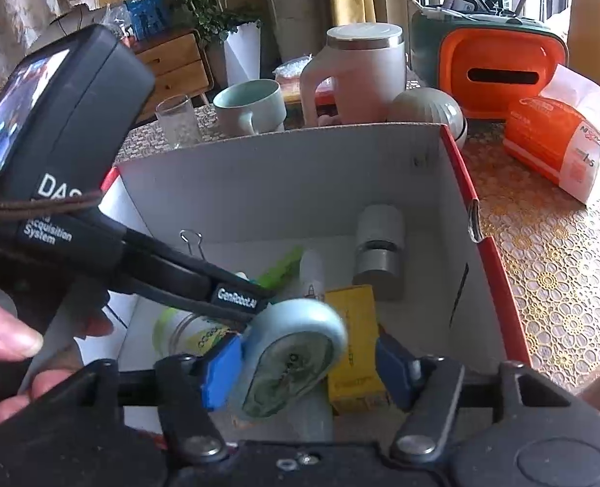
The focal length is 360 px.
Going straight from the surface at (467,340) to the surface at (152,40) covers 181.0 cm.
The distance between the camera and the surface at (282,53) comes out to 166.3 cm.
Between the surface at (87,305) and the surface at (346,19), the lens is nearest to the surface at (87,305).
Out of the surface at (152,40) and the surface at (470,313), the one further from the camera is the surface at (152,40).
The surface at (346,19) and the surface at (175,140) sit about 125.4 cm from each other.
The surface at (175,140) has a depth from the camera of 46.8 cm.
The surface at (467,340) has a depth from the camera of 18.3 cm.
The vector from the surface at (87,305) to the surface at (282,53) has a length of 183.1 cm.
